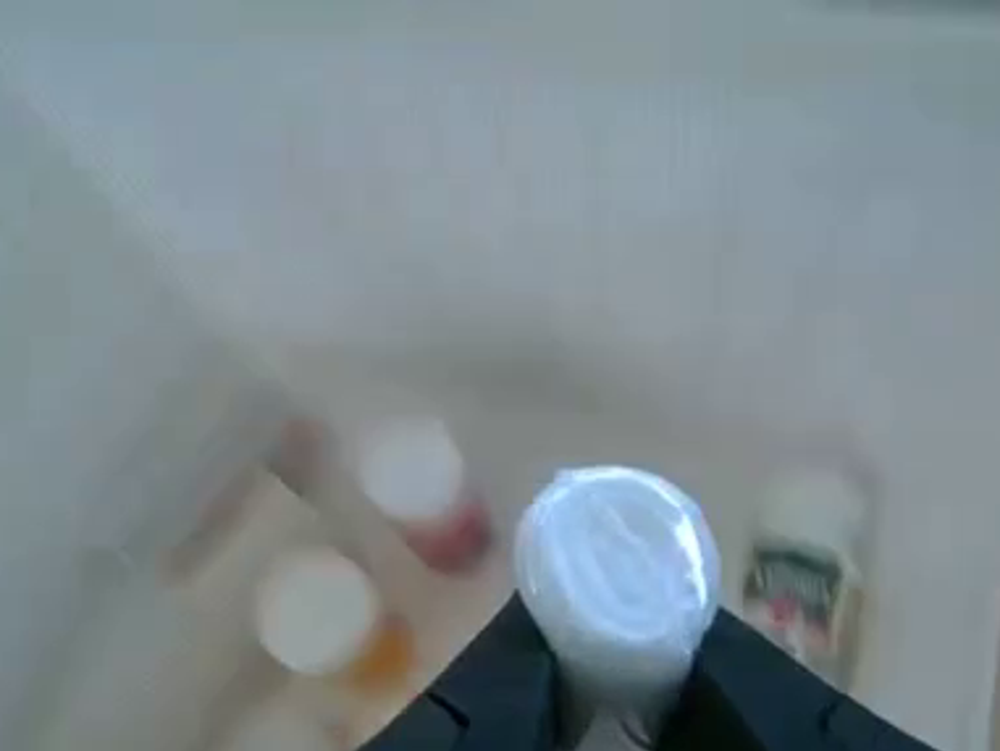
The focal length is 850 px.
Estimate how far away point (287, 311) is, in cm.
39.4
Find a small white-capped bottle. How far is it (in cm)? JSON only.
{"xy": [615, 563], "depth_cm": 8.9}
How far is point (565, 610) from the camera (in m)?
0.087
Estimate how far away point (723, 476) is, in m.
0.382
